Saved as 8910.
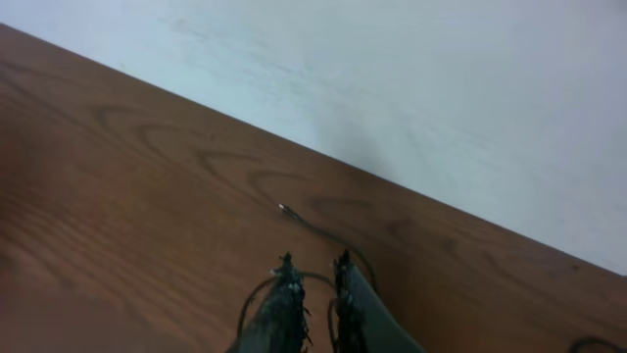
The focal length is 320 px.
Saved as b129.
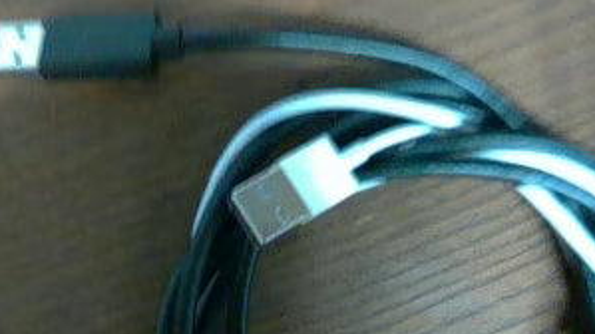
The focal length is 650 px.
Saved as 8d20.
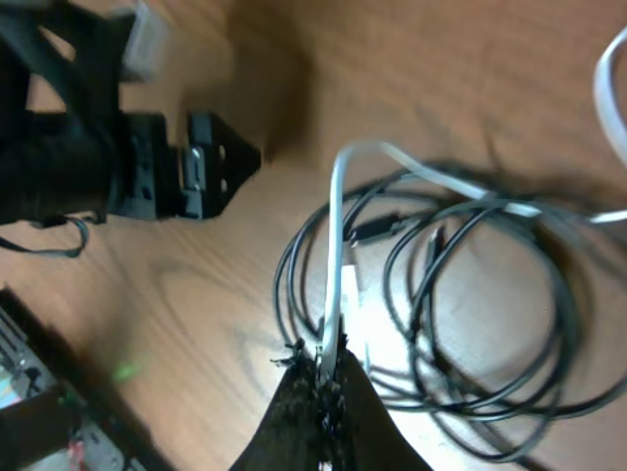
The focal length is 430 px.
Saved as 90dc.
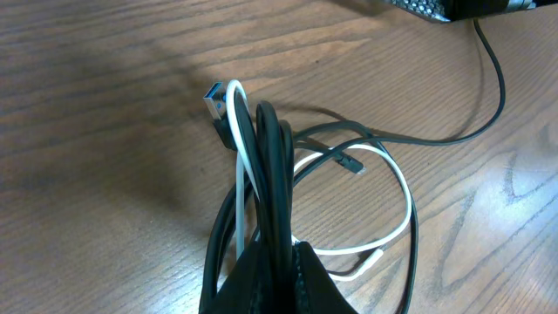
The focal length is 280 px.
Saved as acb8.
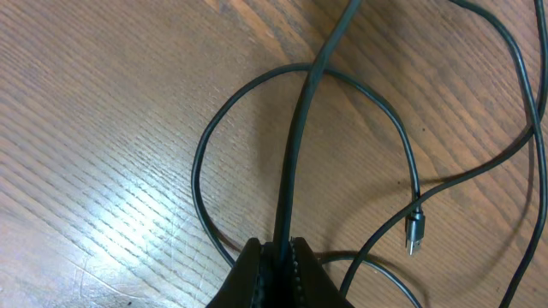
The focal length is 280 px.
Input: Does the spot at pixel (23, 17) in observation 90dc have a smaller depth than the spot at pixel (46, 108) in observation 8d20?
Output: Yes
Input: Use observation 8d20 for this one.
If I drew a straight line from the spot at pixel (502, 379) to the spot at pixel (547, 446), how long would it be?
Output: 4.5 cm
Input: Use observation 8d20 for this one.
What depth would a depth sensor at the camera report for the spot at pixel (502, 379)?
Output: 26.3 cm
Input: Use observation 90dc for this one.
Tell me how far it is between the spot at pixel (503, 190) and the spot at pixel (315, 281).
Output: 32.4 cm
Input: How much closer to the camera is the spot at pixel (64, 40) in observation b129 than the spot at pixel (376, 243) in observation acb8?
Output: 6.6 cm
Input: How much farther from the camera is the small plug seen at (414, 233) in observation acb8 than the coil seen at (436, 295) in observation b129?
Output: 6.0 cm
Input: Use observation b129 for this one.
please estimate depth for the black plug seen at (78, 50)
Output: 14.7 cm
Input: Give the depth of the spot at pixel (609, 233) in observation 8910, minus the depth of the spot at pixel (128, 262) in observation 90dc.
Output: 33.4 cm
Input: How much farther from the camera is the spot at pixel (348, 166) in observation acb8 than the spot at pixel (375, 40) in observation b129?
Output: 4.7 cm
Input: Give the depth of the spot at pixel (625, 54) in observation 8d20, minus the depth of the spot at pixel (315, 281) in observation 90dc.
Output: 15.6 cm
